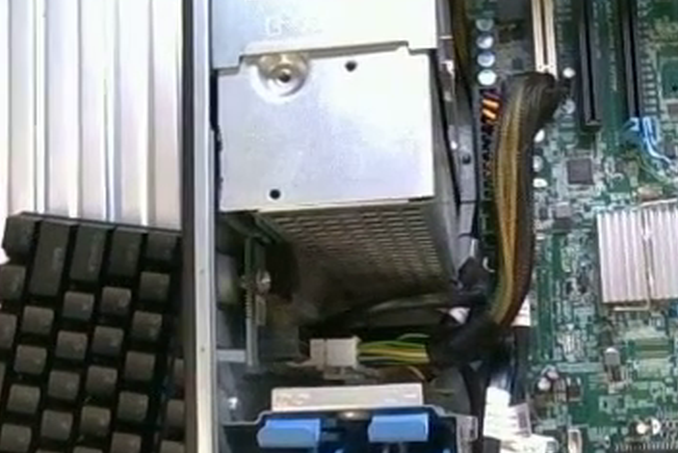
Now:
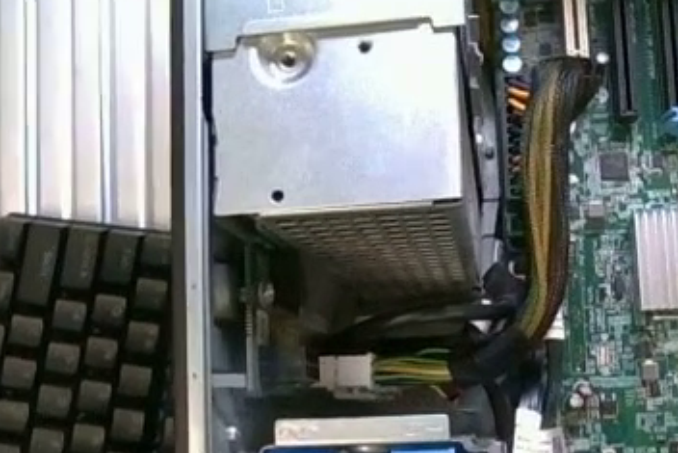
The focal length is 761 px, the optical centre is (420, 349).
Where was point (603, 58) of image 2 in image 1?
[570, 73]
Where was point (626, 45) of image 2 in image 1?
[591, 60]
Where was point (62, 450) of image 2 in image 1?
[71, 430]
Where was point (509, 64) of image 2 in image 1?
[484, 77]
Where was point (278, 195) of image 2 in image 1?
[275, 194]
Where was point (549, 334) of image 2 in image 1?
[517, 321]
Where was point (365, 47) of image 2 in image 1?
[350, 66]
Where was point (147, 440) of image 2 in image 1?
[150, 421]
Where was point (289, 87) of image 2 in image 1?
[285, 100]
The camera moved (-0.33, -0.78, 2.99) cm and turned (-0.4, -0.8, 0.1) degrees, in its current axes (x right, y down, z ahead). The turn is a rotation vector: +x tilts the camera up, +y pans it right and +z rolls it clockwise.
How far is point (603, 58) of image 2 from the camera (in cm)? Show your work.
Same point in image 1: (570, 73)
Lens distortion: small
Without the rotation = (570, 73) rotated by (0.4, 0.8, -0.1) degrees = (581, 66)
Disparity in x = 581 − 603 = -22 px
Pixels from centre = 581 − 420 = 161 px
Depth = (focal length × move right − pixels from centre × move ahead) / disparity = (761 × (-0.33) − 161 × 2.99) / (-22) = (-251.13 − 481.39) / (-22) = -732.52 / (-22) = 33.3 cm
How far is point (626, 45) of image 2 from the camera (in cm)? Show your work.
Same point in image 1: (591, 60)
Lens distortion: small
Without the rotation = (591, 60) rotated by (0.4, 0.8, -0.1) degrees = (602, 53)
Disparity in x = 602 − 626 = -24 px
Pixels from centre = 602 − 420 = 182 px
Depth = (focal length × move right − pixels from centre × move ahead) / disparity = (761 × (-0.33) − 182 × 2.99) / (-24) = (-251.13 − 544.18) / (-24) = -795.31 / (-24) = 33.1 cm
